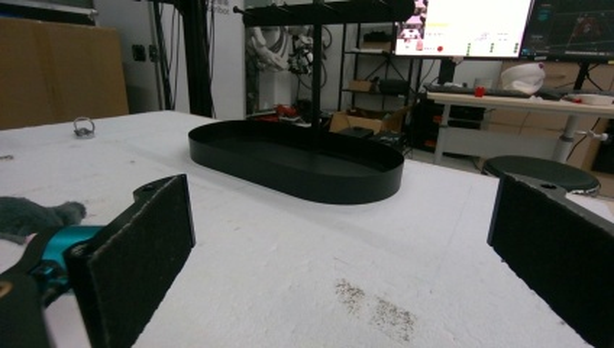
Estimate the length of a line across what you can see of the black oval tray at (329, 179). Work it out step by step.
Actual size ≈ 25.2 cm
Edges: (190, 140), (400, 182)
Size in the image = sqrt((400 - 190)^2 + (182 - 140)^2) = 214 px
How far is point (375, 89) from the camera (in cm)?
303.3
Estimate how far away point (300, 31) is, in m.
2.962
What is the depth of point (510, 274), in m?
0.210
